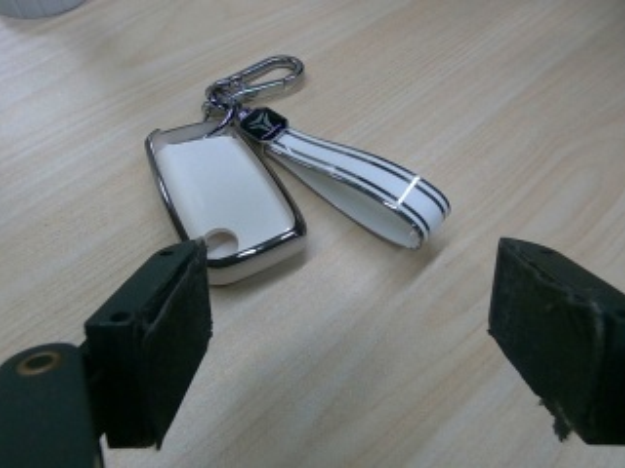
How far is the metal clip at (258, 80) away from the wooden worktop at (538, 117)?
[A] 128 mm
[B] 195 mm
[A]

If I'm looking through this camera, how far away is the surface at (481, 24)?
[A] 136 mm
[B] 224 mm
[B]

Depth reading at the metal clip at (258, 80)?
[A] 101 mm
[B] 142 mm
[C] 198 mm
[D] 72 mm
[C]

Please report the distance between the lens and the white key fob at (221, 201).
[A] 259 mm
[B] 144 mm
[B]

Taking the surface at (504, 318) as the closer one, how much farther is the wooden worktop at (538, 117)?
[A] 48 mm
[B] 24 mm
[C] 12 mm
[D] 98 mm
[D]

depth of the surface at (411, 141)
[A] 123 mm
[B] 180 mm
[B]

